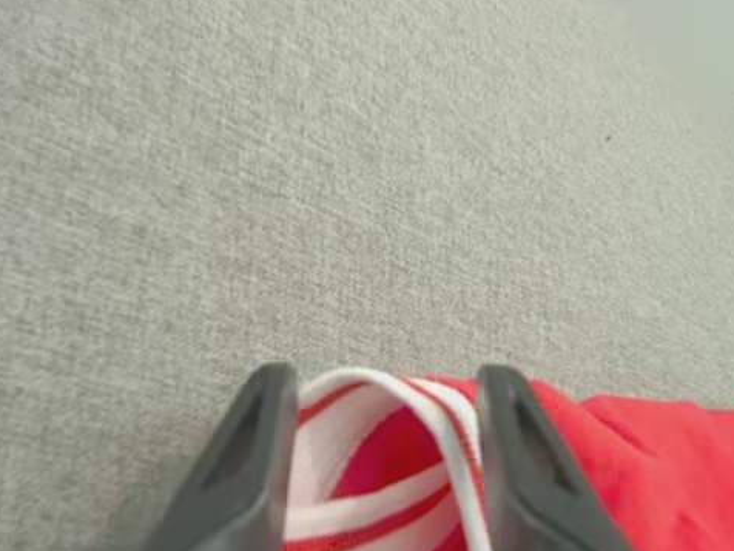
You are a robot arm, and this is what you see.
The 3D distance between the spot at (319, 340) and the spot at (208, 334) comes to 0.02 m.
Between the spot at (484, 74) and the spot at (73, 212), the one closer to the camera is the spot at (73, 212).
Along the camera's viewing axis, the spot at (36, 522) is 0.10 m out.
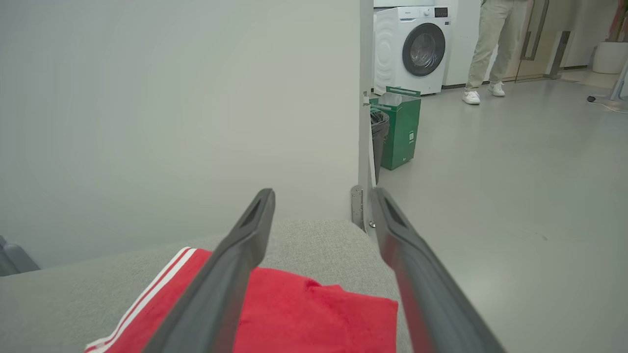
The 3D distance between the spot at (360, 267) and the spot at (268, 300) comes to 0.13 m.
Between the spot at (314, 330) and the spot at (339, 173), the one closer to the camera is the spot at (314, 330).
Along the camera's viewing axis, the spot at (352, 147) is 0.62 m out.
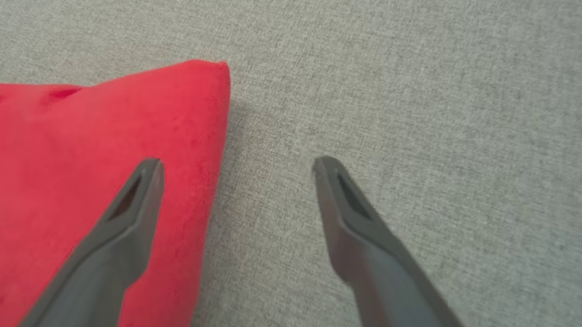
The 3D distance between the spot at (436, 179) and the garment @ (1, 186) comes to 0.17 m.
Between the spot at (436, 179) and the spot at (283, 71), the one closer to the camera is the spot at (436, 179).
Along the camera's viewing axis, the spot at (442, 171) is 0.15 m out.
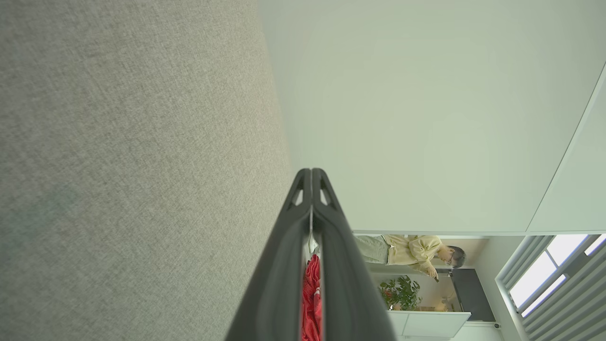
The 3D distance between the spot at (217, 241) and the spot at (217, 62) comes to 0.16 m.
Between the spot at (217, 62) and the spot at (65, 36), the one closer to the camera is the spot at (65, 36).
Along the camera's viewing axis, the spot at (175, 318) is 0.16 m out.
